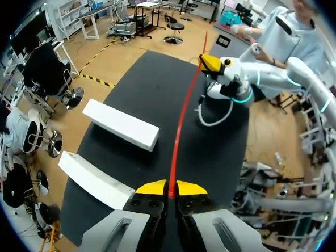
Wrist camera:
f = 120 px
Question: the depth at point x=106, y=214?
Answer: 12.8in.

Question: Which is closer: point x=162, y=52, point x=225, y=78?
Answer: Going with point x=225, y=78.

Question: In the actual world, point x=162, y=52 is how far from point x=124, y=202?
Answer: approx 82.1in

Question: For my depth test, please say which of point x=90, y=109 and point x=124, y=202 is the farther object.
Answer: Looks like point x=90, y=109.

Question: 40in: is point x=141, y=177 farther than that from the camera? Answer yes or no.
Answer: no

